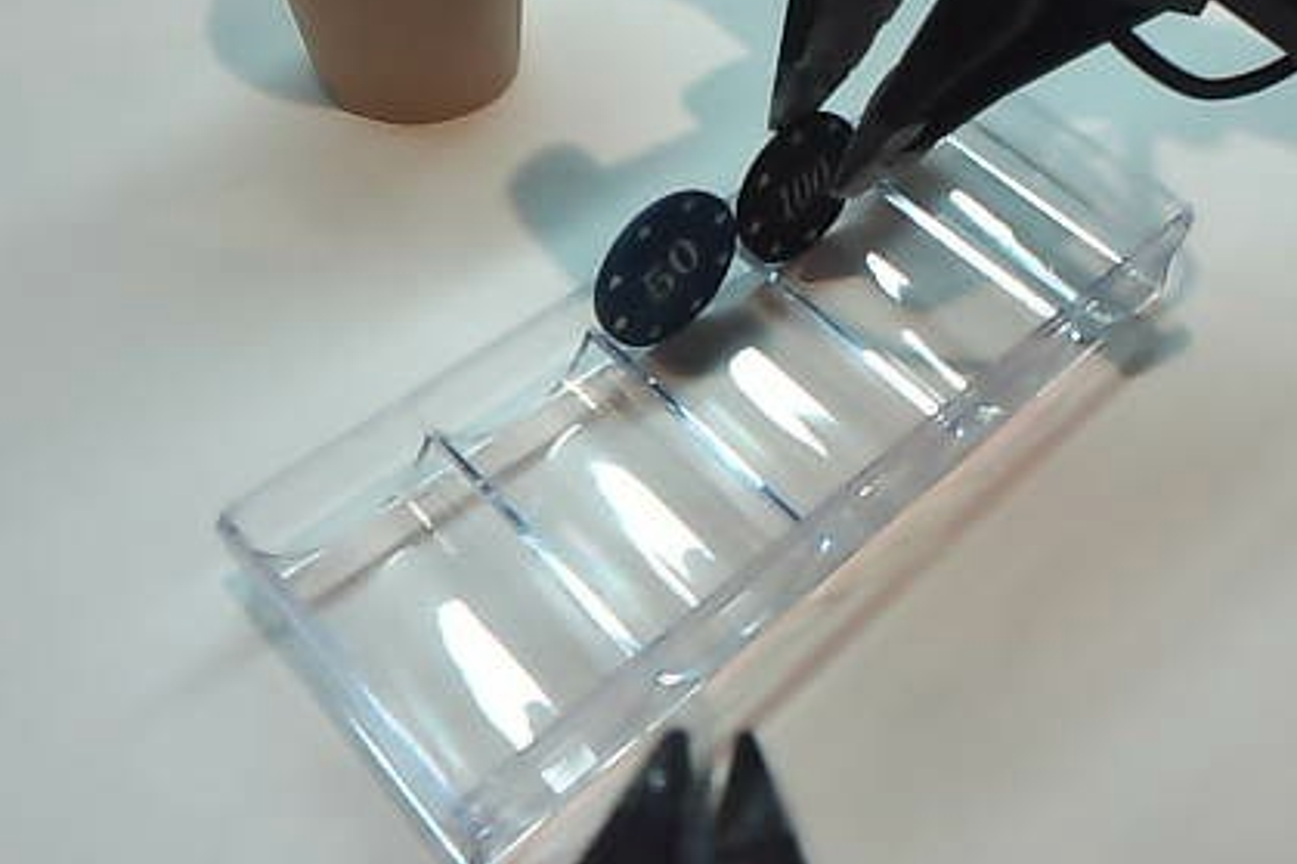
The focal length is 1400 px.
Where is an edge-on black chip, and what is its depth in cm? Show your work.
Location: (790, 205)
Endpoints: (761, 259), (833, 115)
Apparent span = √((833 − 761)² + (259 − 115)²) = 161 px
Actual span ≈ 3.7 cm
Distance = focal length × actual span / apparent span = 1400 × 3.7 / 161 = 32.2 cm
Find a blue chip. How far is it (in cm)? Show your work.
Location: (667, 267)
Endpoints: (616, 335), (713, 199)
Apparent span = √((713 − 616)² + (335 − 199)²) = 167 px
Actual span ≈ 3.6 cm
Distance = focal length × actual span / apparent span = 1400 × 3.6 / 167 = 30.2 cm
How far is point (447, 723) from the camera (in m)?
0.252
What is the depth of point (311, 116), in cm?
35.7
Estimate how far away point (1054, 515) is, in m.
0.294
